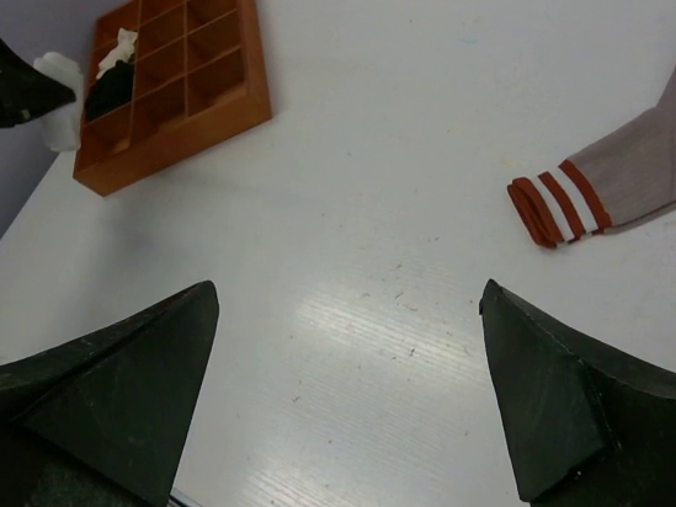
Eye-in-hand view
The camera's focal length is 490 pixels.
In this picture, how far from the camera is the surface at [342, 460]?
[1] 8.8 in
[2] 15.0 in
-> [2]
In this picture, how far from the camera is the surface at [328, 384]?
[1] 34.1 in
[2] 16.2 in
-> [2]
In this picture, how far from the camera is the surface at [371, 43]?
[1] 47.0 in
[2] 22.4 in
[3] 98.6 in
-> [2]
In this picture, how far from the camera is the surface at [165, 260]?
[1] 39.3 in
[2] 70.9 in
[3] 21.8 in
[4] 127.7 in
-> [3]
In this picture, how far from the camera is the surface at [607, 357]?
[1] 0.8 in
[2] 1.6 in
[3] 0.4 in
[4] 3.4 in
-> [4]
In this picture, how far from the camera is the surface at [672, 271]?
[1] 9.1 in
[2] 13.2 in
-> [2]
